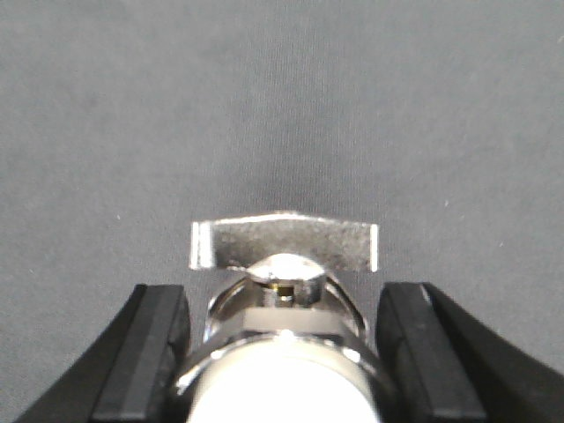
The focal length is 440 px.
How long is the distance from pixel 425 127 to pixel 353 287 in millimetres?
156

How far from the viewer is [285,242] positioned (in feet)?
0.410

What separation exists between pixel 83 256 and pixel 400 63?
0.318m

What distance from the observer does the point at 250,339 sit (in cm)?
8.7

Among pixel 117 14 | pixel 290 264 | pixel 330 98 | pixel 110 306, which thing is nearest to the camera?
pixel 290 264

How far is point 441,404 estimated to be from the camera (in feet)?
0.241

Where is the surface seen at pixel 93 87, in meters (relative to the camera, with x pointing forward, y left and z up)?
(0.392, 0.167, 0.098)

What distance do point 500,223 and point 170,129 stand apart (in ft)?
0.925

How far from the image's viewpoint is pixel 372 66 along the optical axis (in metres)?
0.403

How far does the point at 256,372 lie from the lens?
80 mm

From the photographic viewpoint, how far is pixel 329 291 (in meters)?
0.141

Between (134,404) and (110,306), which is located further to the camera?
(110,306)

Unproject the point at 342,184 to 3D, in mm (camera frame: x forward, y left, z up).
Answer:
(358, -50, 10)

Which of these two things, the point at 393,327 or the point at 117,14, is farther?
the point at 117,14

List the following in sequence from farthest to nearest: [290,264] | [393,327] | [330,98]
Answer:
[330,98], [290,264], [393,327]

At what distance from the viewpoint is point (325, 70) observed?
40.1 centimetres

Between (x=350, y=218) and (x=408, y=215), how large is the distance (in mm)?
47

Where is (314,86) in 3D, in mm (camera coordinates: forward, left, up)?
(394, -30, 100)

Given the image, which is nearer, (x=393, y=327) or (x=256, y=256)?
(x=393, y=327)

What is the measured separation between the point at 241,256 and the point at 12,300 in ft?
0.899

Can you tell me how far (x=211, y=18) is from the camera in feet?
1.388

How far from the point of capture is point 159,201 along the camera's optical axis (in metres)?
0.351

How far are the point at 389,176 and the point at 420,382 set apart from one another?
294mm
